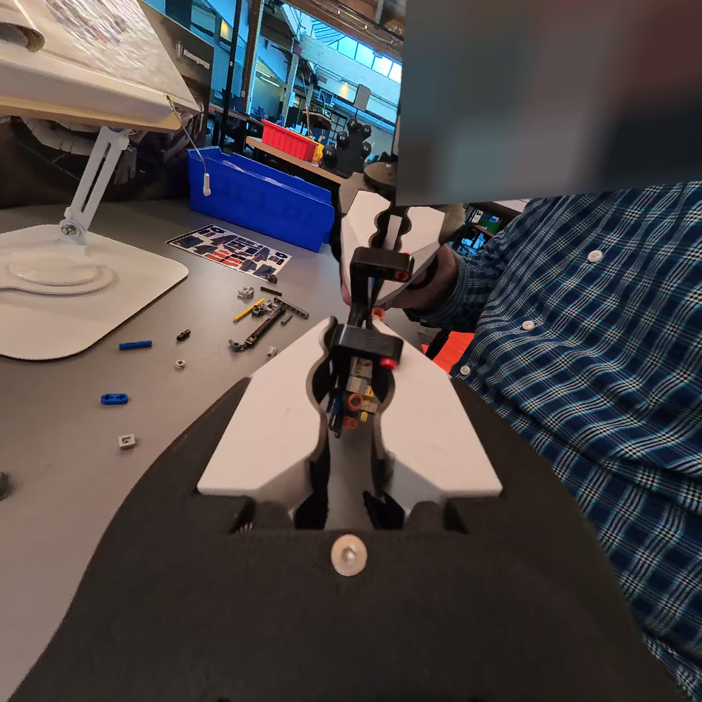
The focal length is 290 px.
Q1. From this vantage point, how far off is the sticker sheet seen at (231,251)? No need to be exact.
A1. Roughly 500mm.

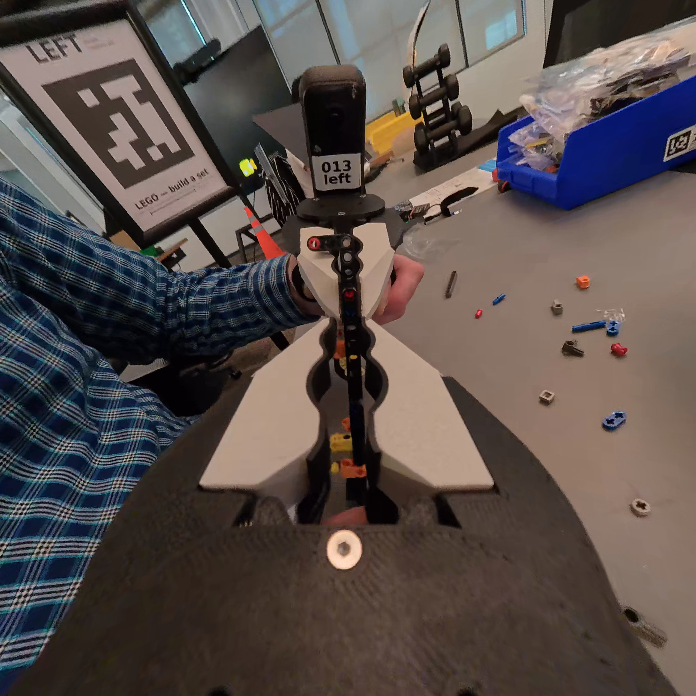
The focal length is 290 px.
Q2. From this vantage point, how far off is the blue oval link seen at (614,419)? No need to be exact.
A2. Roughly 197mm.

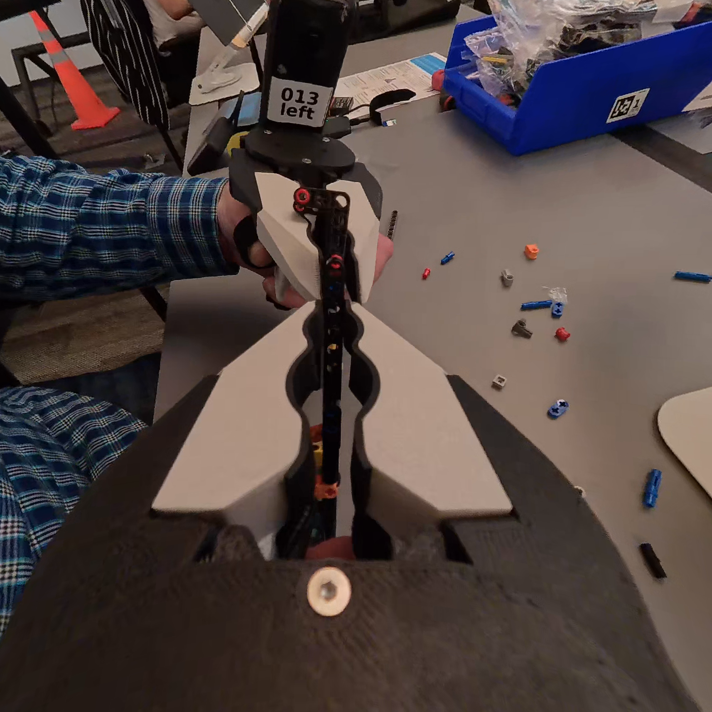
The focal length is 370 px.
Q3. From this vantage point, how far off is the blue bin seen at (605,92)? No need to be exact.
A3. Roughly 425mm.

